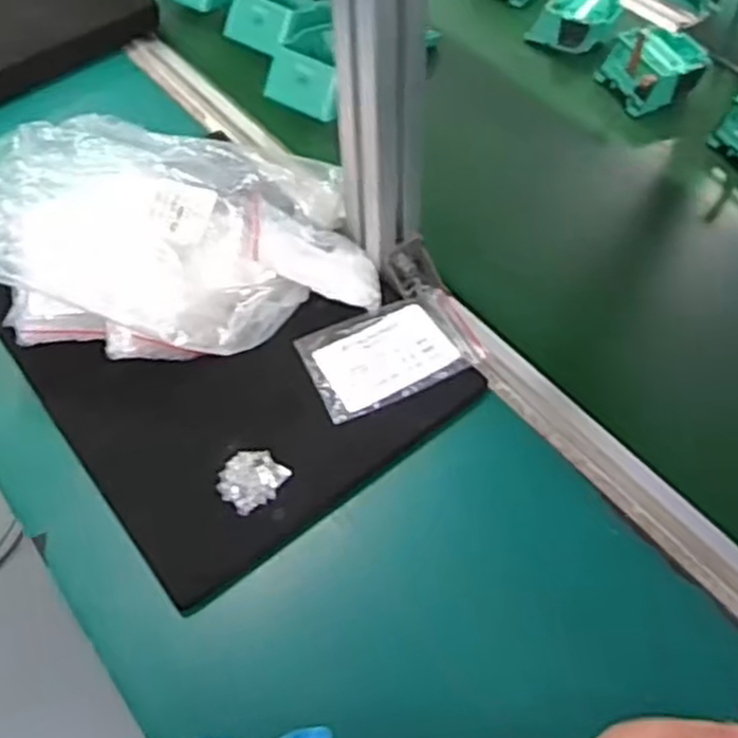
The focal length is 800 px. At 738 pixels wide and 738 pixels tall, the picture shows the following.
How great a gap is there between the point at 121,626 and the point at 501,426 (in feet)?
0.875

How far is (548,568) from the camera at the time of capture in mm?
483

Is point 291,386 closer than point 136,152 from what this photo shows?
Yes

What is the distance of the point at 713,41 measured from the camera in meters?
0.764

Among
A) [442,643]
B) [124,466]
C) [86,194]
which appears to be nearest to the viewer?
[442,643]

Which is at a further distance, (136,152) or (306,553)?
(136,152)

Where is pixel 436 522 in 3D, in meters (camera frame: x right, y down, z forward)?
(0.042, 0.097, 0.506)

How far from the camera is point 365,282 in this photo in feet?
1.924

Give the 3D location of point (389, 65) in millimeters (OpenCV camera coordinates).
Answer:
(12, -181, 473)

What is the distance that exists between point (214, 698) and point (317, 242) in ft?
1.043

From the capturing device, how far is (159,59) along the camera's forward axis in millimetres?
800

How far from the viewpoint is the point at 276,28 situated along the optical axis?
77.3cm

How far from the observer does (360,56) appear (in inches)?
18.51

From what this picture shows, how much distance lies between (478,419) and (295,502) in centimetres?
13.4

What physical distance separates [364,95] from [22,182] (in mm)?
273

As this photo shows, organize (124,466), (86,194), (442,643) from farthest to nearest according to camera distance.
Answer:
(86,194) > (124,466) > (442,643)

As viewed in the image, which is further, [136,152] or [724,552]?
[136,152]

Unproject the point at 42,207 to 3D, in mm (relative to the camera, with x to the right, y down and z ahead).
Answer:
(-233, -115, 574)

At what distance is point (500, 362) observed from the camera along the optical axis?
56.9 cm

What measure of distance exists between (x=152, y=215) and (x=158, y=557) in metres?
0.243

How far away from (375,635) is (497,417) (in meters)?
0.164

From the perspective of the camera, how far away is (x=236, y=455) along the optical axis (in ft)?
1.726

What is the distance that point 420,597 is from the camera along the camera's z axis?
19.03 inches
